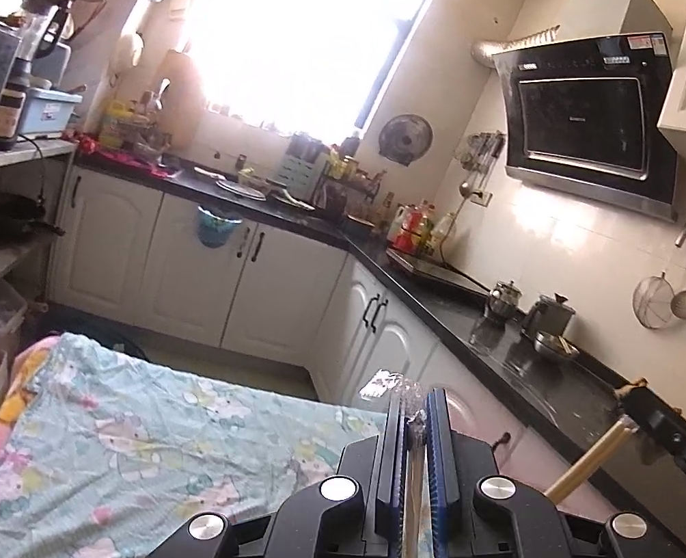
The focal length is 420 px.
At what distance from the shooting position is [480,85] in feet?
7.447

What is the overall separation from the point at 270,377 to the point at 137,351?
0.597 meters

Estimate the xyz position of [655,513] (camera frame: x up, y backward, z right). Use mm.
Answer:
(-336, -410, 438)

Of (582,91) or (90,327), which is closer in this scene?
(582,91)

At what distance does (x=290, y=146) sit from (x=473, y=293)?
1.257m

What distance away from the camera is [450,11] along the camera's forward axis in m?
2.108

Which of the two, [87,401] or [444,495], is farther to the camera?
[87,401]

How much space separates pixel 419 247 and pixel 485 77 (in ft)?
3.940

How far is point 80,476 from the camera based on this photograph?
1.300 feet

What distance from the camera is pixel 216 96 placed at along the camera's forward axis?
6.656 ft

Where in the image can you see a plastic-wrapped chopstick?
(411, 530)

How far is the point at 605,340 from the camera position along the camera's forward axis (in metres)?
1.148

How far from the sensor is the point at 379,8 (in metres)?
2.094

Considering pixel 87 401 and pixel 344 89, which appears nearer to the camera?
pixel 87 401

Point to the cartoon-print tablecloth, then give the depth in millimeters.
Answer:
(90, 475), 407 millimeters

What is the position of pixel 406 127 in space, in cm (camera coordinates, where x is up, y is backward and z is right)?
(85.0, -223.6, 33.1)

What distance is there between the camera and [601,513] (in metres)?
0.505

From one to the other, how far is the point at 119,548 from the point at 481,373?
780 millimetres

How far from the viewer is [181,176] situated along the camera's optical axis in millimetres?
1661
